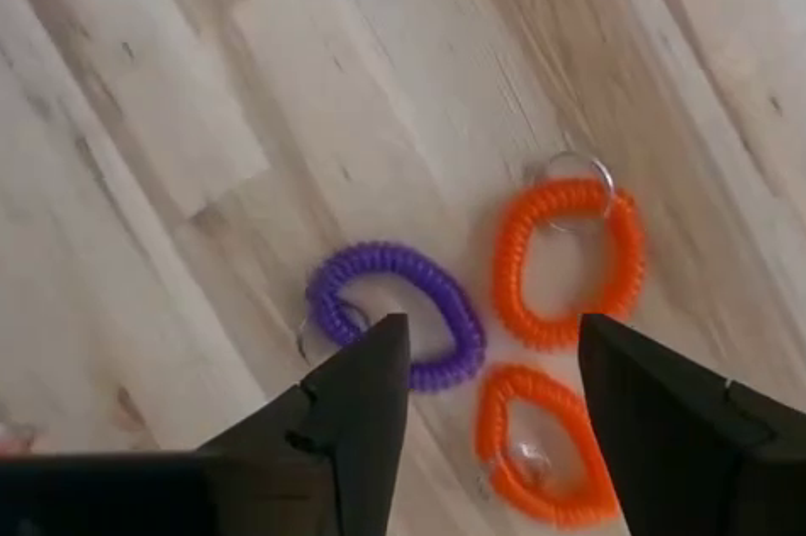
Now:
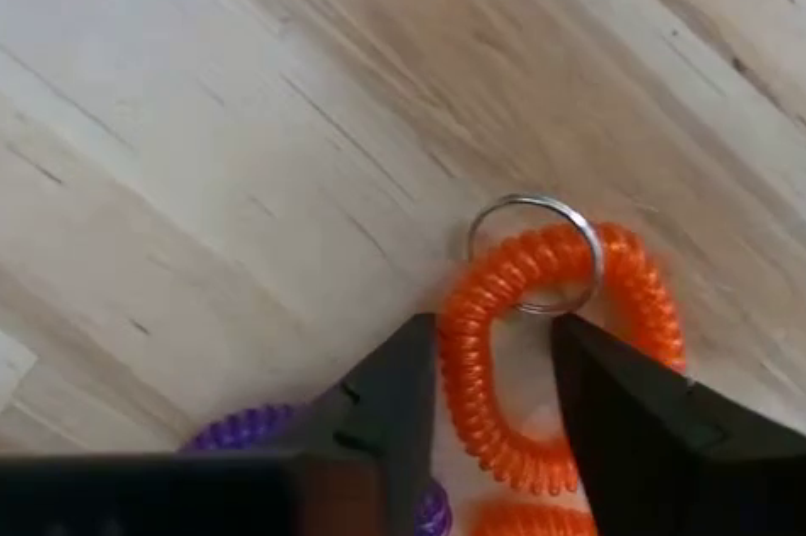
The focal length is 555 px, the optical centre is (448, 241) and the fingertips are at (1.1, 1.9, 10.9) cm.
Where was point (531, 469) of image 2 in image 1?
[540, 335]
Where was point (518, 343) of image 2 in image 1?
[544, 246]
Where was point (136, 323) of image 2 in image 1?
[344, 169]
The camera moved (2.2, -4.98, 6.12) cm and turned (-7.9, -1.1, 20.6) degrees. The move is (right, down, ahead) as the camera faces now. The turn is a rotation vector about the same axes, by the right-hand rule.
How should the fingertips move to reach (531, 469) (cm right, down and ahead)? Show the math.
Same point in image 1: (540, 335)
Lens distortion: small
With the camera's turn undone = (540, 335) rotated by (7.9, 1.1, -20.6) degrees = (563, 220)
Parallax in y = 220 − 469 = -249 px
Pixels from centre = 220 − 241 = -21 px
Depth = (focal length × move down − pixels from centre × move ahead) / parallax = (555 × (-4.98) − (-21) × 6.12) / (-249) = (-2763.9 − (-128.52)) / (-249) = -2635.38 / (-249) = 10.6 cm
Right of the camera = (x − centre x) × depth / focal length = (531 − 448) × 10.6 / 555 = 1.6 cm
Down from the camera = (y − centre y) × depth / focal length = (469 − 241) × 10.6 / 555 = 4.4 cm
From the fingertips = (right, down, depth) − fingertips = (1.6, 4.4, 10.6) − (1.1, 1.9, 10.9) = (0.5, 2.5, -0.3) cm
If I closed now, would that point be between the fingertips? no
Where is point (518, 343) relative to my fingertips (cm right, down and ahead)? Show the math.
Same point in image 1: (544, 246)
Lens distortion: small
With the camera's turn undone = (544, 246) rotated by (7.9, 1.1, -20.6) degrees = (538, 134)
Parallax in y = 134 − 343 = -209 px
Pixels from centre = 134 − 241 = -107 px
Depth = (focal length × move down − pixels from centre × move ahead) / parallax = (555 × (-4.98) − (-107) × 6.12) / (-209) = (-2763.9 − (-654.84)) / (-209) = -2109.06 / (-209) = 10.1 cm
Right of the camera = (x − centre x) × depth / focal length = (518 − 448) × 10.1 / 555 = 1.3 cm
Down from the camera = (y − centre y) × depth / focal length = (343 − 241) × 10.1 / 555 = 1.9 cm
From the fingertips = (right, down, depth) − fingertips = (1.3, 1.9, 10.1) − (1.1, 1.9, 10.9) = (0.2, 0.0, -0.8) cm
If I closed now, would that point be between the fingertips? yes
